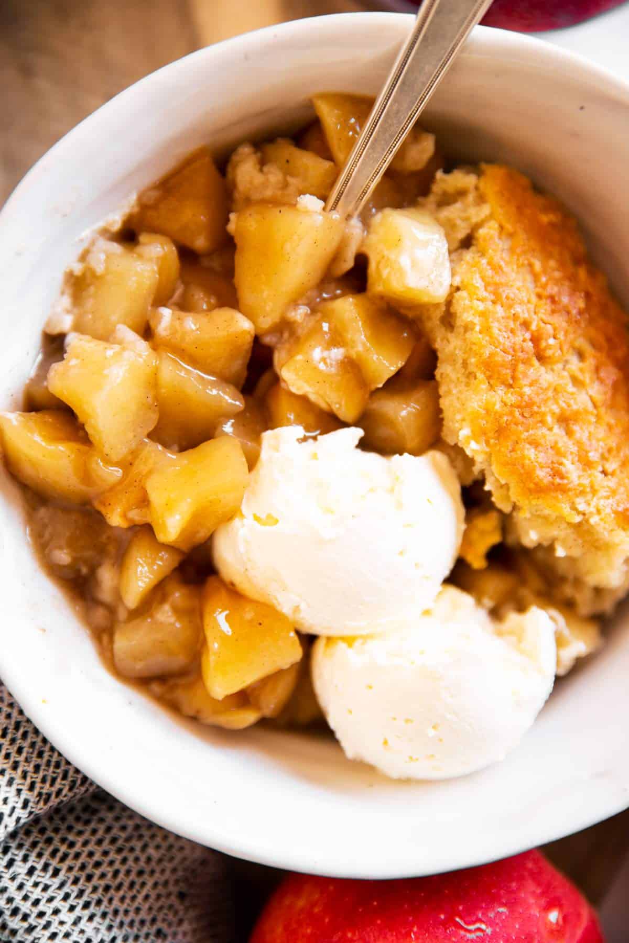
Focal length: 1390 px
Q1. Can you estimate how wide the vanilla ice cream scoop near (342,532) actually is in millimetres? Just the number.
A1. 49

Q2. In this image, is the cooked apple chunk near (108,391) narrower than 50 mm? Answer yes or no.
A2. Yes.

